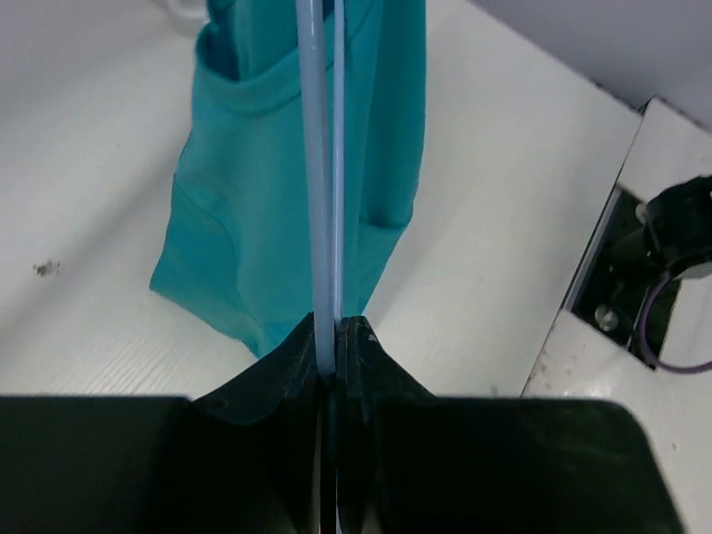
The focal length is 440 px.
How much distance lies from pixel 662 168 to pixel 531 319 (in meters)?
0.32

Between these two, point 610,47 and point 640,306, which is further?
point 610,47

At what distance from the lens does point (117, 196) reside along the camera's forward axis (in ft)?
1.38

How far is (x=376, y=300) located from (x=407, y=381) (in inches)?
13.90

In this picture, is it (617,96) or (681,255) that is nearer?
(681,255)

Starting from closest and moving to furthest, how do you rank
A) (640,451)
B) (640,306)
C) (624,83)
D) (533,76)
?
(640,451)
(640,306)
(533,76)
(624,83)

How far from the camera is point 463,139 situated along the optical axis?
531 millimetres

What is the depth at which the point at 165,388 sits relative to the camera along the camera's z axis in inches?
14.77

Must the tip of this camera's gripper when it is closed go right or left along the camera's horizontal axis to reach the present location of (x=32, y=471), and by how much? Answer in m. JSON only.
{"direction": "left", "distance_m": 0.017}

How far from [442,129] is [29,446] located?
549mm

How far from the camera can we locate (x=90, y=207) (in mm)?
412

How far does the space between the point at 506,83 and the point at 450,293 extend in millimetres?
316

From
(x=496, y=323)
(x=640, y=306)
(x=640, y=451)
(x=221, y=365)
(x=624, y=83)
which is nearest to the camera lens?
(x=640, y=451)

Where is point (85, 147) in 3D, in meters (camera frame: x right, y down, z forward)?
(-0.266, -0.126, 0.429)

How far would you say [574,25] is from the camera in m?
0.61

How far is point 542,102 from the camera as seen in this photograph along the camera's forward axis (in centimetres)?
58.1

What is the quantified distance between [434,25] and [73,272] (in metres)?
0.53

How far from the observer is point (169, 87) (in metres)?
0.47

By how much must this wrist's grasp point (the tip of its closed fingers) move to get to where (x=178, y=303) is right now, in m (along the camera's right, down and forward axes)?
(-0.151, 0.010, 0.244)

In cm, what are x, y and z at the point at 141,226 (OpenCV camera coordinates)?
(-20.2, -4.5, 41.6)

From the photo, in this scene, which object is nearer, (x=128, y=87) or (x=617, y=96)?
(x=128, y=87)

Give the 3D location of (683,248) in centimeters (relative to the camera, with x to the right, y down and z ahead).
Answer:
(30.9, -2.3, 40.0)

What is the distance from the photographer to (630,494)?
0.098 feet

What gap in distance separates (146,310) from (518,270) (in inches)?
15.25

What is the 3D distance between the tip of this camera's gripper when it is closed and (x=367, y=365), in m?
0.06

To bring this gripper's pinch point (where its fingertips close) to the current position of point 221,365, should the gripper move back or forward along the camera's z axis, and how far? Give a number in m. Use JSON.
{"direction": "forward", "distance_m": 0.242}

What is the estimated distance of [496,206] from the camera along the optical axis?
0.51m
